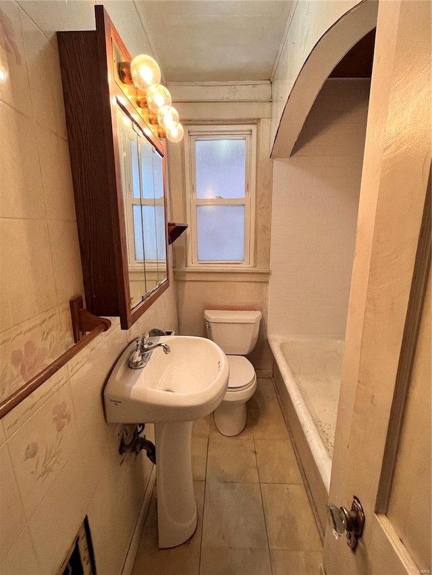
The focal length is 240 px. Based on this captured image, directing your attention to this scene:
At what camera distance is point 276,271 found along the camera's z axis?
205 cm

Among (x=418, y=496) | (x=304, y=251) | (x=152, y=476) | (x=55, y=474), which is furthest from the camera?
(x=304, y=251)

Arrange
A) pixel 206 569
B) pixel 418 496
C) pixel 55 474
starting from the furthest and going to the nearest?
pixel 206 569 > pixel 55 474 > pixel 418 496

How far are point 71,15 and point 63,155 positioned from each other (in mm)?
386

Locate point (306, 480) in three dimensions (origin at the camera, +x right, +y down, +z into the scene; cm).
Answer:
(52, 111, 140)

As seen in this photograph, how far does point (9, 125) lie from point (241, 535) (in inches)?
69.4

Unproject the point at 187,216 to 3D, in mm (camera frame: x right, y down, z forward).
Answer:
(-236, -584, 2010)

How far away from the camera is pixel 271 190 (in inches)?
76.2

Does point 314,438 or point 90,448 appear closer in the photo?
point 90,448

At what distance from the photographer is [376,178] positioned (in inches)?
18.2

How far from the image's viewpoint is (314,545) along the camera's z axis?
1149mm

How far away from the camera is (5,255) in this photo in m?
0.46

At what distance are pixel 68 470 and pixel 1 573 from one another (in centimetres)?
21

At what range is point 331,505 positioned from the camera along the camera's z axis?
0.57 meters

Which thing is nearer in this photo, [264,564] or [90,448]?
[90,448]

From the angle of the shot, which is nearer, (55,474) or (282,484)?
(55,474)

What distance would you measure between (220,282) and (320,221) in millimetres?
953

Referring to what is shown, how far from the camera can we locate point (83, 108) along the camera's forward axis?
623 millimetres

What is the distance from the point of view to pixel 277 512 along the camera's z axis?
128 cm

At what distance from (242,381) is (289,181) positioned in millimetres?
1537

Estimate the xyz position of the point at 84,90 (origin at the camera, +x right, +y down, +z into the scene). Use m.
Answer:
(-0.33, -0.50, 0.61)

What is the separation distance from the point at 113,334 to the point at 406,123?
972 millimetres

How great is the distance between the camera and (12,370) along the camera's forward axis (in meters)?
0.47
